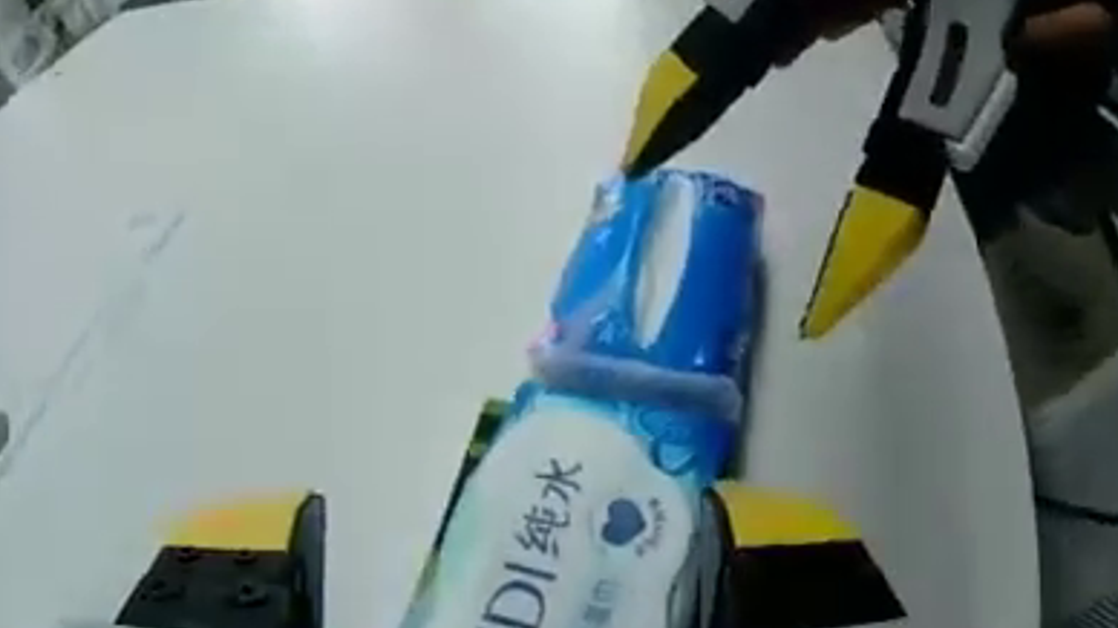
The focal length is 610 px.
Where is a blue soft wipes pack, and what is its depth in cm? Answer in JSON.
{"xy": [652, 326], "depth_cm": 23.9}
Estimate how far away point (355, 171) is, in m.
0.44
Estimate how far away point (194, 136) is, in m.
0.52
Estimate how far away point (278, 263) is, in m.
0.38
